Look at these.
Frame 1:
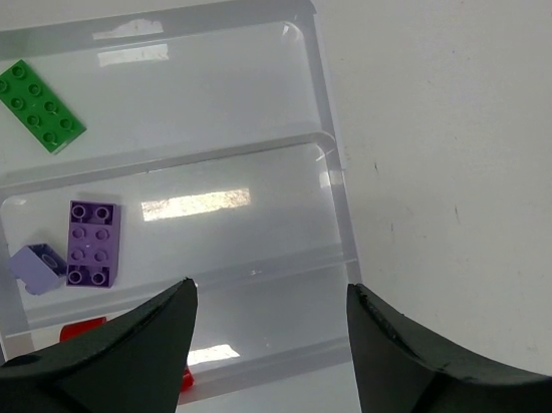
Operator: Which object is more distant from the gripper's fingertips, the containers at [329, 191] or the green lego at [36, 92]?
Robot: the green lego
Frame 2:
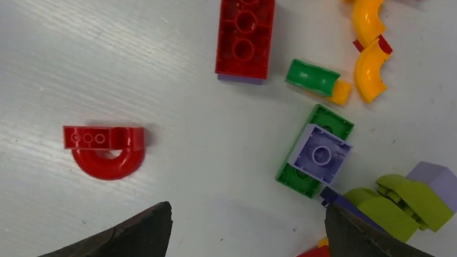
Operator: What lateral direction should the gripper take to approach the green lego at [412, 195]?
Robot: right
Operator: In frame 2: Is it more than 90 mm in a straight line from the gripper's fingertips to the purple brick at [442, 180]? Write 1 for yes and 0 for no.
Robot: 1
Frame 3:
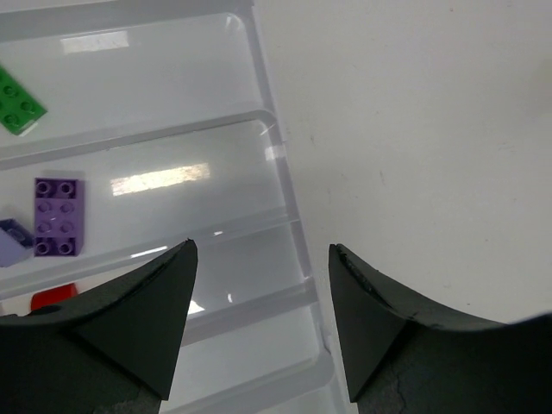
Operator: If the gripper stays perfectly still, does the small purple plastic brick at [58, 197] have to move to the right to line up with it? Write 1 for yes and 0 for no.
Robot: 1
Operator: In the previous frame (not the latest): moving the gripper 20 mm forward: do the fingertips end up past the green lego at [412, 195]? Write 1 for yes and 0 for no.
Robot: 0
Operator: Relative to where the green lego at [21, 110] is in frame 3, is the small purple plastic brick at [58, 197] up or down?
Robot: down
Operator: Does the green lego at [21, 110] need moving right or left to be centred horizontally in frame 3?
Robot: right
